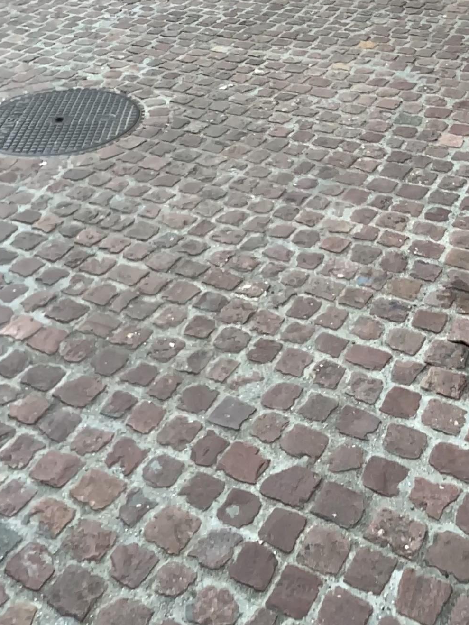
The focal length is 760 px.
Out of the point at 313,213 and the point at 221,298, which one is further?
the point at 313,213

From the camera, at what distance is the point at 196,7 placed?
14.7 ft

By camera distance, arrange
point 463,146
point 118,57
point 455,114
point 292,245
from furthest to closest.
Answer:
point 118,57 → point 455,114 → point 463,146 → point 292,245

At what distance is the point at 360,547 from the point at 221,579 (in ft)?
0.93

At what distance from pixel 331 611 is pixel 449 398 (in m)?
0.64

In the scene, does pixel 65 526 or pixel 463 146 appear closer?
pixel 65 526

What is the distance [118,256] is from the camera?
2415 millimetres

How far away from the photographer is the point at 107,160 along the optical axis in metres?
2.95

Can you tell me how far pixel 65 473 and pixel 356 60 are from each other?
8.73 feet

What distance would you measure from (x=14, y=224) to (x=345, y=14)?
2.54 metres

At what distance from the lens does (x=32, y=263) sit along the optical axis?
2.42 m

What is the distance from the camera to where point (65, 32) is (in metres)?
4.24

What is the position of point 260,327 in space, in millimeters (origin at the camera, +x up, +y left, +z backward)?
(-41, -72, -2105)

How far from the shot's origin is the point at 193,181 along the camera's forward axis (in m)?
2.78

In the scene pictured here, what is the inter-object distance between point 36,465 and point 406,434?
85cm

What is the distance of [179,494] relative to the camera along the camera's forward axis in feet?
5.51

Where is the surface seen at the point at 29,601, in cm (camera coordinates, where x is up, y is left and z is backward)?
(-55, 39, -151)

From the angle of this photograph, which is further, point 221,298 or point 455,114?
point 455,114

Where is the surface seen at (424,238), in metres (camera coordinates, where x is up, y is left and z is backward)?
(0.24, -0.61, -2.41)

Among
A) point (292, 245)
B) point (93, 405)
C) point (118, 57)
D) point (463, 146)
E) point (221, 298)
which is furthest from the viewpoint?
point (118, 57)

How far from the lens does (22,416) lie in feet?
6.23

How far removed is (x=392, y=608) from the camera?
4.76 ft

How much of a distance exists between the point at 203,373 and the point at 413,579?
2.42 feet
